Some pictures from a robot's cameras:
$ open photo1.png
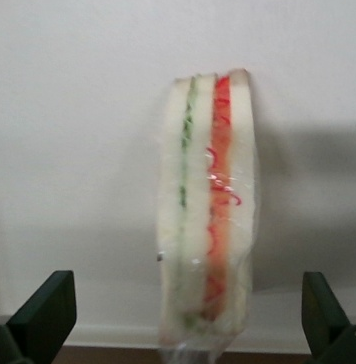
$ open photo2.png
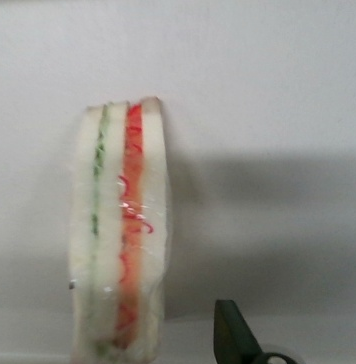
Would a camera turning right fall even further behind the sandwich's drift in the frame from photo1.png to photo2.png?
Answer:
yes
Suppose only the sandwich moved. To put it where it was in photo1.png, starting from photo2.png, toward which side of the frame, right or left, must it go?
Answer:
right
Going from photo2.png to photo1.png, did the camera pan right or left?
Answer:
left
